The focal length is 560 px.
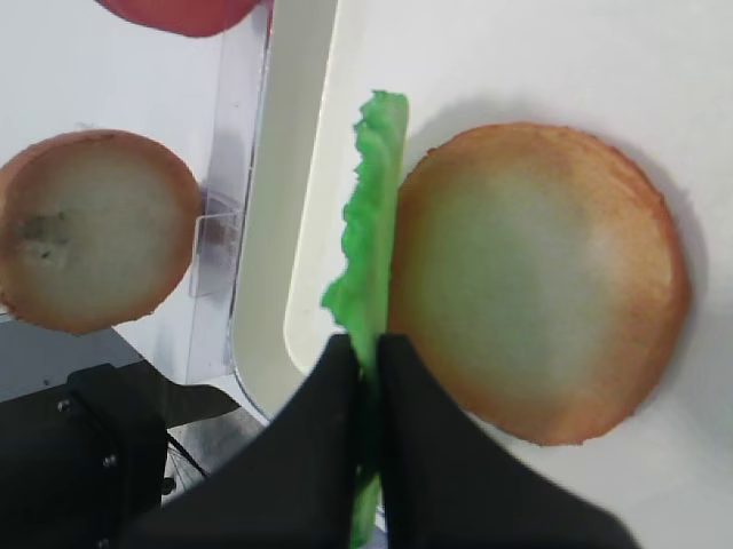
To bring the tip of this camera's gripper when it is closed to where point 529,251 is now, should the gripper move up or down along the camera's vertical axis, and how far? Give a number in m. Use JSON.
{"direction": "up", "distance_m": 0.027}

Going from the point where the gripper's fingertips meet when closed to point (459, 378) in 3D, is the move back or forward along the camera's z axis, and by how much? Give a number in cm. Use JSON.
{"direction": "forward", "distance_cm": 6.0}

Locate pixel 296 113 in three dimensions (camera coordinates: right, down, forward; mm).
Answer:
(-30, -58, 228)

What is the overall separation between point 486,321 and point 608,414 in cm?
4.2

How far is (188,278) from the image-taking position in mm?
319

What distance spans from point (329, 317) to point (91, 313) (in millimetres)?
108

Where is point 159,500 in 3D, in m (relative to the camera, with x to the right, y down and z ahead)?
(-0.154, 0.179, 0.413)

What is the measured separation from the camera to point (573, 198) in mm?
153

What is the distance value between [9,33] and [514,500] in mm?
510

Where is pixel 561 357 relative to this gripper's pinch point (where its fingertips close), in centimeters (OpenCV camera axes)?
(5.5, 0.4, 3.7)

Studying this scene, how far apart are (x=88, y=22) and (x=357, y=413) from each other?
0.348 metres

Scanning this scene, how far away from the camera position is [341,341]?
0.375ft

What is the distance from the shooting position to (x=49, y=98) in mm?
399

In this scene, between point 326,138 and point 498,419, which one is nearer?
point 498,419

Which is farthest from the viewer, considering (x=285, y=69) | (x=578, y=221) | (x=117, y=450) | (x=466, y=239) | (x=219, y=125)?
(x=117, y=450)

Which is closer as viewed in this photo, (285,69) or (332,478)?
(332,478)

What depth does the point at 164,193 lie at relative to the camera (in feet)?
0.870

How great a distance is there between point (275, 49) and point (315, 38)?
0.018 meters

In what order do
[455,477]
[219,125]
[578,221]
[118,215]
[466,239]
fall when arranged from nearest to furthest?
1. [455,477]
2. [578,221]
3. [466,239]
4. [118,215]
5. [219,125]

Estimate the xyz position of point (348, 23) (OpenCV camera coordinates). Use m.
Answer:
(-0.008, -0.091, 0.219)

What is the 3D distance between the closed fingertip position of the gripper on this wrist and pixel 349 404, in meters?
0.032

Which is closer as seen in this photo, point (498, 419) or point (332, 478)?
point (332, 478)

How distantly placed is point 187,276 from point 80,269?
0.078 meters

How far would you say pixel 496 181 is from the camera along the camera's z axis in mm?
165

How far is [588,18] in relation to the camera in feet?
0.531

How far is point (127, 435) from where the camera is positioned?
1.248 ft

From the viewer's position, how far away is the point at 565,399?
162 mm
